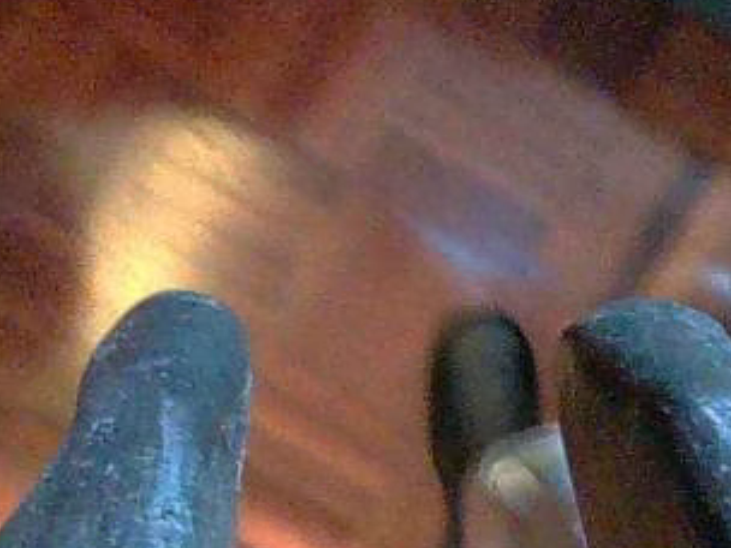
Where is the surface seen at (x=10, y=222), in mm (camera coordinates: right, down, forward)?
(-234, -34, 622)

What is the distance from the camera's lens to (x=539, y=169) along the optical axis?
63.6 cm

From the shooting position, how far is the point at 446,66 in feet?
2.069

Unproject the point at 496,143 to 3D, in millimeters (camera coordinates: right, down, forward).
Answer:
(83, -85, 634)

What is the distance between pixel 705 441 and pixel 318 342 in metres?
0.566

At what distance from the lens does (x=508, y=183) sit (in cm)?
63.5

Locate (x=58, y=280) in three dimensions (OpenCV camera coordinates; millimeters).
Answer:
(-203, 4, 626)

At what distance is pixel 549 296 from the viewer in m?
0.640

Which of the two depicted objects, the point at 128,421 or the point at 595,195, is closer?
the point at 128,421

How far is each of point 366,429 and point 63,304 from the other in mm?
215

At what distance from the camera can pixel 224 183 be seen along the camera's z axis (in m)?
0.628

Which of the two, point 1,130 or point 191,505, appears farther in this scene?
point 1,130

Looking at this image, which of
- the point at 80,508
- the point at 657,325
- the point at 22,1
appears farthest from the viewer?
the point at 22,1

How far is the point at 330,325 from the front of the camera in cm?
63.5

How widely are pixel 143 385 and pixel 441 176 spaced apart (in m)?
0.566

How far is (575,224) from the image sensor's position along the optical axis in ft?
2.093

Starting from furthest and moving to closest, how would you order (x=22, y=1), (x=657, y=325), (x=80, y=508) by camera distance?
(x=22, y=1) → (x=657, y=325) → (x=80, y=508)

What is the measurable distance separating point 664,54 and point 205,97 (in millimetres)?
299

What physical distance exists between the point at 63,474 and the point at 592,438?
2.10 inches

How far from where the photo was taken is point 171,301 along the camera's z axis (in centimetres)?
9.5

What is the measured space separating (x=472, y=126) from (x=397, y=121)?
1.91 inches

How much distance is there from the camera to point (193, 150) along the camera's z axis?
62.6 cm

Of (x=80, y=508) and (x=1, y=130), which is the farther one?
(x=1, y=130)
